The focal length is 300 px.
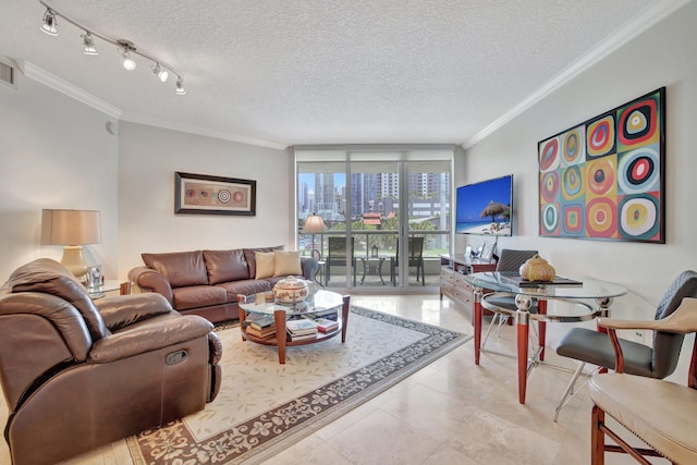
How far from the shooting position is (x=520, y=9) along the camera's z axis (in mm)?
1925

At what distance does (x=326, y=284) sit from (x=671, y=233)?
4.32 meters

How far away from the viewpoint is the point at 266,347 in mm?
2904

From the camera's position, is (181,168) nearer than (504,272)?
No

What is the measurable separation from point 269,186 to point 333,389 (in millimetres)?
3686

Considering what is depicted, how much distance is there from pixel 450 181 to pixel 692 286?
4.01 meters

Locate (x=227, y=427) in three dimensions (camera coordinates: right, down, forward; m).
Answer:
(-0.70, 1.12, 1.75)

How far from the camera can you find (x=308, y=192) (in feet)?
17.7

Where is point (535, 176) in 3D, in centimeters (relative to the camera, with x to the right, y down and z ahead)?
(199, -59, 324)

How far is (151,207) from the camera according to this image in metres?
3.97

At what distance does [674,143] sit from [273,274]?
4045 mm

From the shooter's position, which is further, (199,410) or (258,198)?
(258,198)

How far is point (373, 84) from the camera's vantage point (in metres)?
2.94

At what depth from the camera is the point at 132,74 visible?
279 centimetres

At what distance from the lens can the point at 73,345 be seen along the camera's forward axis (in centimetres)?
144

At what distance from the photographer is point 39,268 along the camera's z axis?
1711 mm

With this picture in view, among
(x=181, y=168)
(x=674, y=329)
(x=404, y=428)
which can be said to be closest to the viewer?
(x=674, y=329)

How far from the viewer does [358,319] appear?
3.70 m

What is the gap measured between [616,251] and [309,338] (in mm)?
2501

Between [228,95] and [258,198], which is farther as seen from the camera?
[258,198]

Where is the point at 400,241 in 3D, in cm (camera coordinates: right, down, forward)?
(91, 15, 535)

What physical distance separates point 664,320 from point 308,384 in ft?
6.75

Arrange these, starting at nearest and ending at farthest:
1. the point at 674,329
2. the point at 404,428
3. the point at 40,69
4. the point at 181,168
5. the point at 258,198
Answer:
the point at 674,329
the point at 404,428
the point at 40,69
the point at 181,168
the point at 258,198
